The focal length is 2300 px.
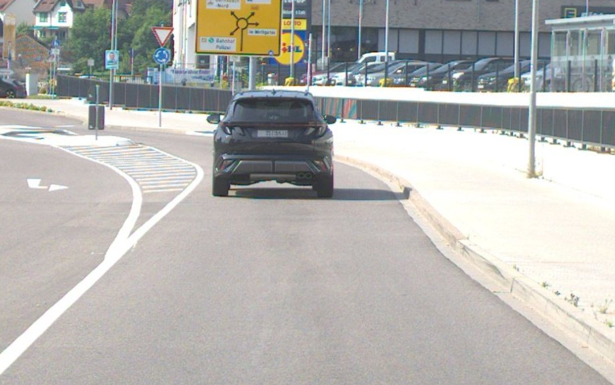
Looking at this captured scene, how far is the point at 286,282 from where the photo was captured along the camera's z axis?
19.5 meters

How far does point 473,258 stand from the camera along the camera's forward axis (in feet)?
74.3

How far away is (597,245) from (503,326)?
286 inches

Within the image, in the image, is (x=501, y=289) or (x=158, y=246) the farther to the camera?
(x=158, y=246)

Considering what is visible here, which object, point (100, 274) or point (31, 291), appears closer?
point (31, 291)

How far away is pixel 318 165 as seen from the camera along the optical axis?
3425 centimetres

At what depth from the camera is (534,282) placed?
1836cm

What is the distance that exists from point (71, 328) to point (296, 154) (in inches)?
747

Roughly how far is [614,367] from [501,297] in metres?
4.71

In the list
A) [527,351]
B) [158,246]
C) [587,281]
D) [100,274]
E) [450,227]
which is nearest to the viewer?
[527,351]

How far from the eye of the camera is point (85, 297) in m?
17.7

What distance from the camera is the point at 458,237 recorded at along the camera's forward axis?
25.7m

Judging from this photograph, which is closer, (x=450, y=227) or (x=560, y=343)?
(x=560, y=343)

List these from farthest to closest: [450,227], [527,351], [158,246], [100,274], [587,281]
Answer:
[450,227]
[158,246]
[100,274]
[587,281]
[527,351]

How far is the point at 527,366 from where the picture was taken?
1346cm

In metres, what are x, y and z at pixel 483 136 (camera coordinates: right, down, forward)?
(4.43, -1.38, 57.96)

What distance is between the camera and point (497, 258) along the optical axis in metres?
21.1

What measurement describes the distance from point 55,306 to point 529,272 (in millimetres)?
4203

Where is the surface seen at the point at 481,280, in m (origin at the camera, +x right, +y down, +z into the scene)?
(1.51, 0.75, 19.92)

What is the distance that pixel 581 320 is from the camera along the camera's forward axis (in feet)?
51.1

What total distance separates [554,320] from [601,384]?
12.5 ft

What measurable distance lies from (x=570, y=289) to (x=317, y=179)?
17421 mm

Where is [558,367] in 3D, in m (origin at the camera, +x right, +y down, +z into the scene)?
(1.47, 1.01, 13.46)
